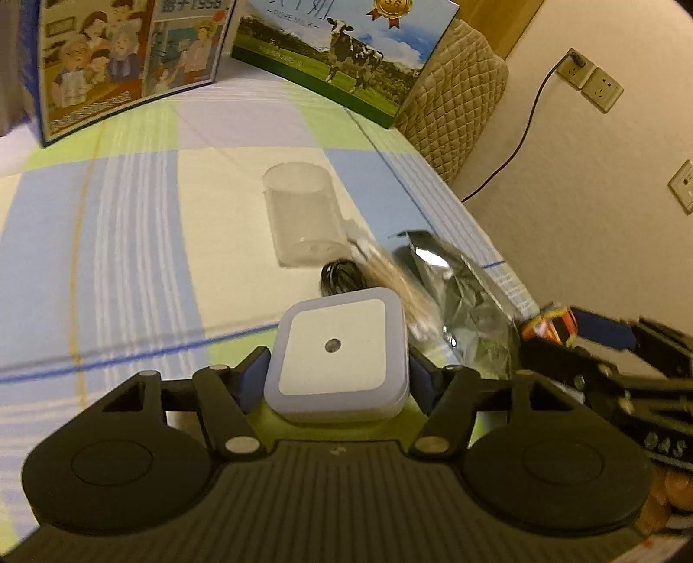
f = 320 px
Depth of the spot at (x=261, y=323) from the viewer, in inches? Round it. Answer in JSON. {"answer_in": 7}
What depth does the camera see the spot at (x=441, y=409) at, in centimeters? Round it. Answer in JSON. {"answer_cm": 7}
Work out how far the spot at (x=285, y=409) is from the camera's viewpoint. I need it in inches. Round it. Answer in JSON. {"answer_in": 5}
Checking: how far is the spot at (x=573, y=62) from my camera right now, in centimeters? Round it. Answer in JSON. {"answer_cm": 49}
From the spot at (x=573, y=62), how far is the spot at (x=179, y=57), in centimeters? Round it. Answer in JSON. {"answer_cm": 81}
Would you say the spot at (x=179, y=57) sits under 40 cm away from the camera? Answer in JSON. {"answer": true}
